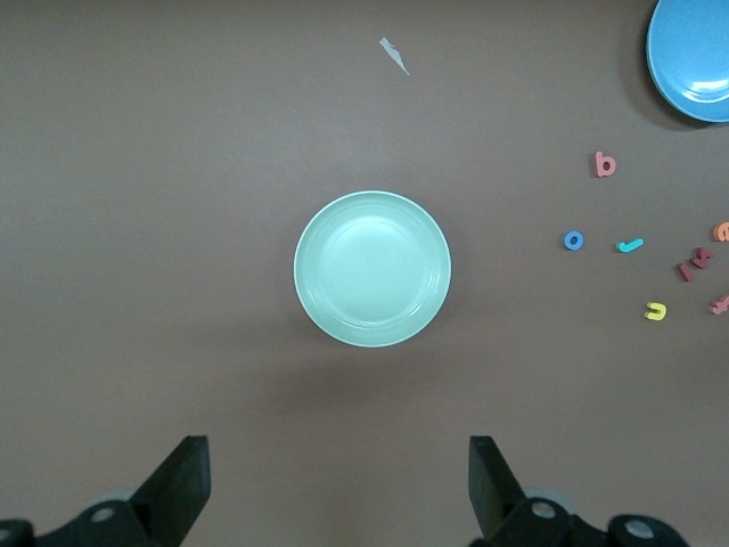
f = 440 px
How far to the left or right of where the gripper is pointing is the plate at x=373, y=256 (cm)?
1.6 to the right
How far forward until the jaws are level with the plate at x=373, y=256 (cm)?
41.5
Estimate the vertical offset, in the end effector's frame, from the end-effector axis to the plate at x=373, y=256. (in cm)
5.4 up
